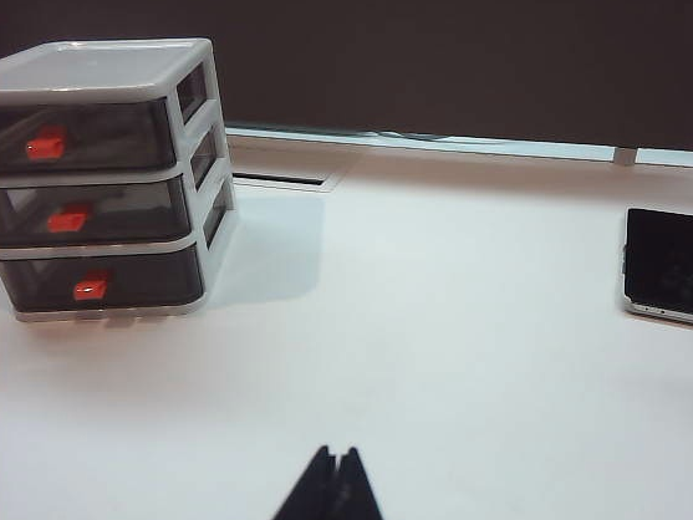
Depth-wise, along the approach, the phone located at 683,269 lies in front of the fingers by 29 cm.
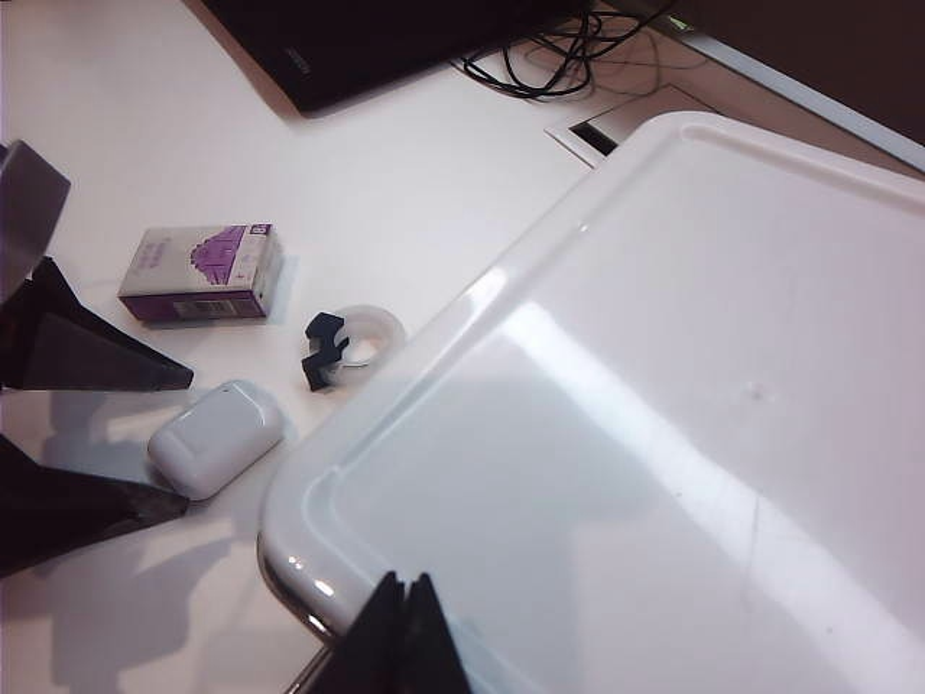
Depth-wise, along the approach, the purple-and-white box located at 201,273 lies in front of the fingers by 26 cm.
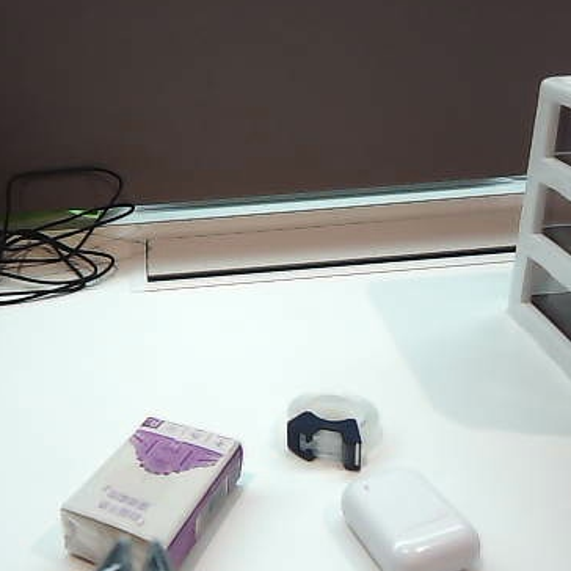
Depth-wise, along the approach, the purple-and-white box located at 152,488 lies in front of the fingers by 17 cm.
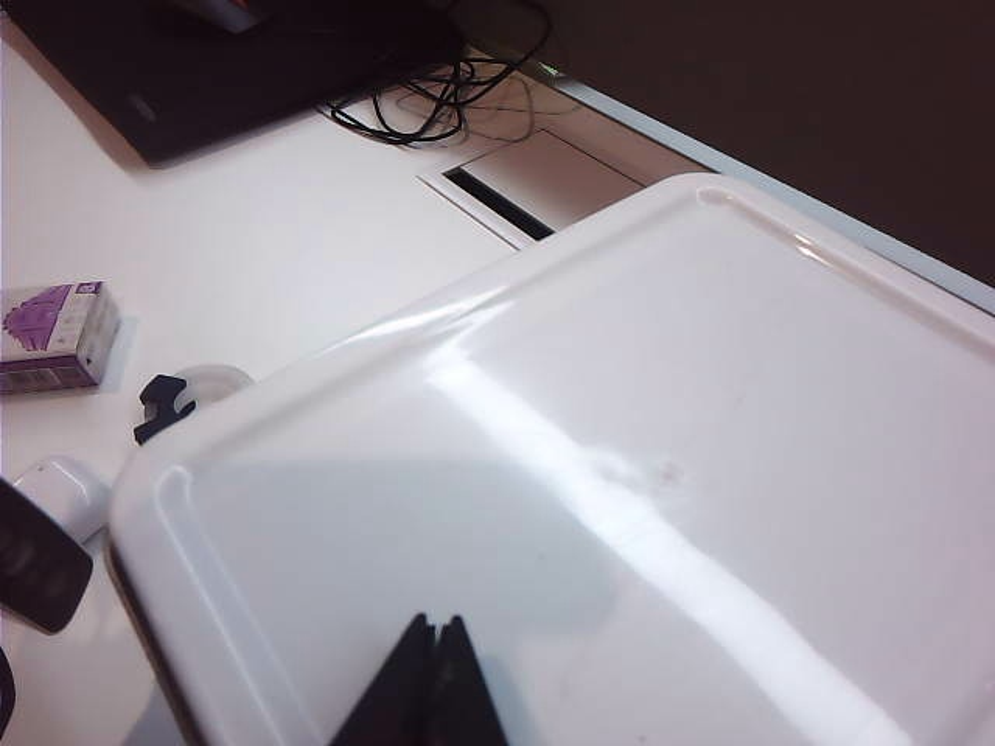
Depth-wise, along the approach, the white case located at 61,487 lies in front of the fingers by 16 cm.
